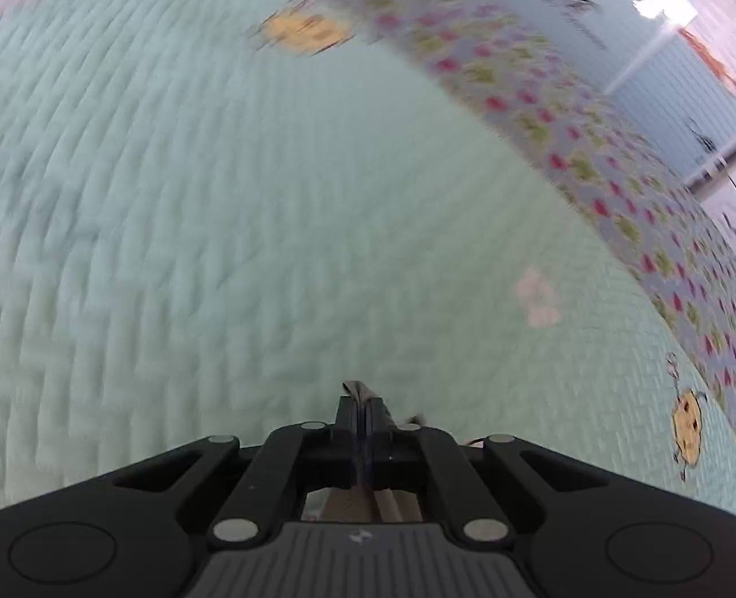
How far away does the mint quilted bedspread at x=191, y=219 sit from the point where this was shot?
201 mm.

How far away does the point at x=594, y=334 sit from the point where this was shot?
312 mm.

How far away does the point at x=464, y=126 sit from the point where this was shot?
372 mm.

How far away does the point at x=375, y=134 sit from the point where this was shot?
301 mm.

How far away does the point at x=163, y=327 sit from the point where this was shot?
172 mm.

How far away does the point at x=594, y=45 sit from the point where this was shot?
1386 mm.

